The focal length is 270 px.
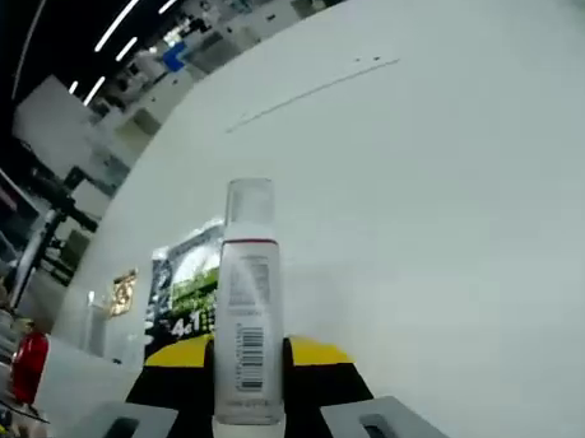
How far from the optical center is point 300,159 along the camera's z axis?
266 mm

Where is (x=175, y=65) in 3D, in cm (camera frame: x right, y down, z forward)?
(-110.5, -154.9, 219.2)

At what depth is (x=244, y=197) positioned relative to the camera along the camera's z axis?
0.14 meters

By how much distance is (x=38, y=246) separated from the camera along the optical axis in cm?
41.8

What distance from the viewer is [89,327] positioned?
25.5 centimetres

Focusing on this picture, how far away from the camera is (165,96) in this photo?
232.8 cm

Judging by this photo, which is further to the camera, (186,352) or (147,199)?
(147,199)

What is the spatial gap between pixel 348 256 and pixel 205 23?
5.44 m

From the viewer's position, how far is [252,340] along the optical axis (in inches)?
3.76

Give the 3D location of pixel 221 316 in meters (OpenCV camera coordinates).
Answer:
(-0.028, 0.040, 0.102)

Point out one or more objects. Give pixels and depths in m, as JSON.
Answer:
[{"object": "white bottle", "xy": [250, 297], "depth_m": 0.106}]

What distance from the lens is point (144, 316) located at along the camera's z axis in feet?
0.82

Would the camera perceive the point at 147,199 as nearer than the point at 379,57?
No

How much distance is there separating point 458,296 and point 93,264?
0.59 meters

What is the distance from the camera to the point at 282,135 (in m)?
0.31

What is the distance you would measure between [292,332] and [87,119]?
4713mm

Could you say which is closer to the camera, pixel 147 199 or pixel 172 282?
pixel 172 282

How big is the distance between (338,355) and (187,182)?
14.17 inches
